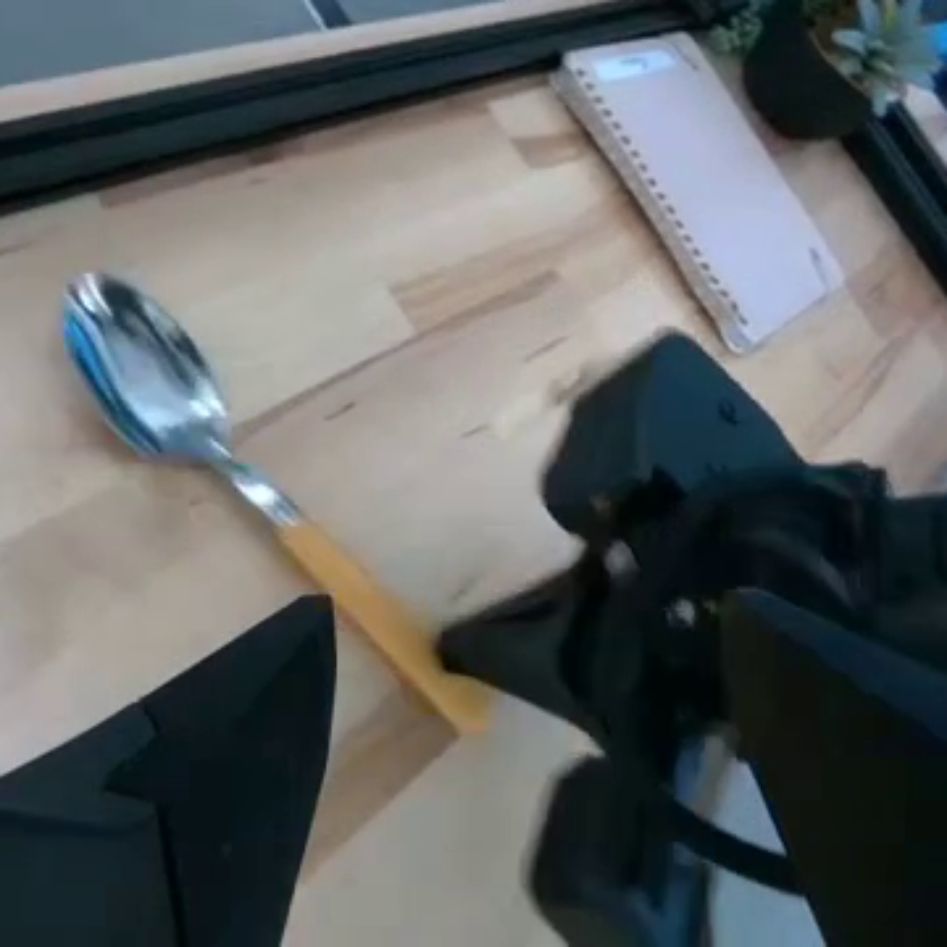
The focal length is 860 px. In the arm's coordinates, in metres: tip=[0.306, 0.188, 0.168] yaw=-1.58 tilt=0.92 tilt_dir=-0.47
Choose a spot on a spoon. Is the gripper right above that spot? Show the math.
Spoon: pixel (211, 453)
Where the gripper would land: (183, 775)
Offset right in the image ≈ -0.006 m, after correcting for the viewing angle (in raw pixels, the point is right of the landing spot)
Offset up in the image ≈ 0.100 m
Image right, in the arm's axes = (cos(yaw), sin(yaw)) = (cos(-1.58), sin(-1.58)) = (-0.009, -1.000)
Image up, in the arm's axes = (-sin(yaw), cos(yaw)) = (1.000, -0.009)
Move = offset right · image right + offset up · image up = -0.006 · (-0.009, -1.000) + 0.100 · (1.000, -0.009) = (0.100, 0.005) m
Target = tip + move = (0.306, 0.188) + (0.100, 0.005) = (0.406, 0.193) m
Distance to move = √(0.100² + 0.005²) = 0.100 m
Lined up (within 0.02 m)? 0.100 ≥ 0.02, so no
